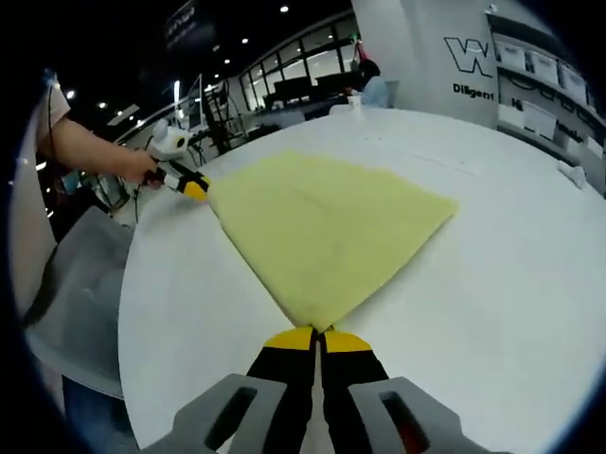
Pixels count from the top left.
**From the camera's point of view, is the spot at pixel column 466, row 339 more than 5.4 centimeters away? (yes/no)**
Yes

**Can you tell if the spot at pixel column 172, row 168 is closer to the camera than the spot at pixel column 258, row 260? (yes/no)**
No

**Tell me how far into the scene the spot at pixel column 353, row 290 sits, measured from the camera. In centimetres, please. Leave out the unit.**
14.1

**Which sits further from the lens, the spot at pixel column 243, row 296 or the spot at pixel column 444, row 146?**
spot at pixel column 444, row 146

